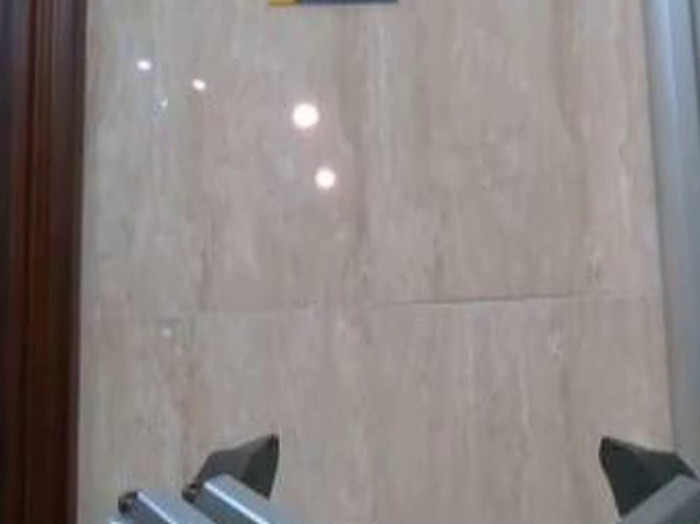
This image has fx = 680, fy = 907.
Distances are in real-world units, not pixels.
Kindly provide the distance between the spot at 201,365 and the spot at 580,512. Answer in a sentence.
Taking depth into account, the spot at 201,365 and the spot at 580,512 are 323 millimetres apart.
Is the spot at 591,351 less than 1400 millimetres out from the lens?
yes
How far back from the lens is the spot at 419,375? Answer in a sentence.
The distance from the camera to the spot at 419,375 is 555 millimetres.
depth of the spot at 201,365
Answer in a sentence.
The spot at 201,365 lies at roughly 565 millimetres from the camera.
How far away from the viewer does the spot at 313,315 sit? Answer in a sentence.
In camera coordinates, the spot at 313,315 has a depth of 565 millimetres.
How far away does the spot at 491,388 sit from the point where this was shot? Answer in a sentence.
In camera coordinates, the spot at 491,388 has a depth of 551 millimetres.
Are the camera and the spot at 183,264 more than 930 millimetres apart?
no
Distance of the spot at 580,512 from the lens? Answer in a sentence.
The z-distance from the camera to the spot at 580,512 is 537 millimetres.
